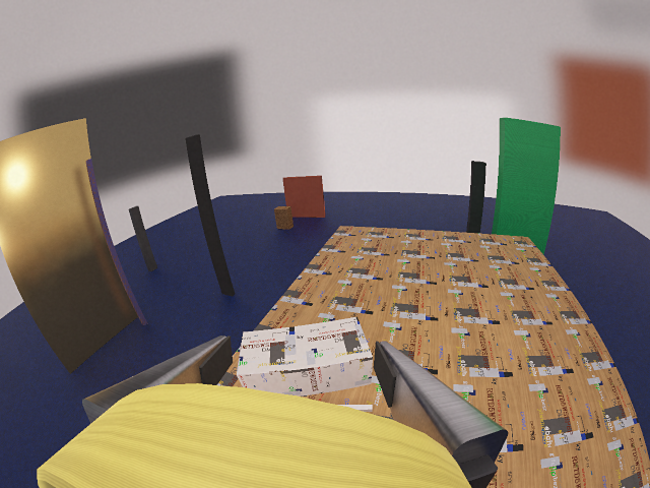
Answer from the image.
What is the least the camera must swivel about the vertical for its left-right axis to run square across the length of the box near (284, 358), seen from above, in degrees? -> 84
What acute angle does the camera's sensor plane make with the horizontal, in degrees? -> 66
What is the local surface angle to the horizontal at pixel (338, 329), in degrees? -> 0
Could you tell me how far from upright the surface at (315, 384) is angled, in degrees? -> 0
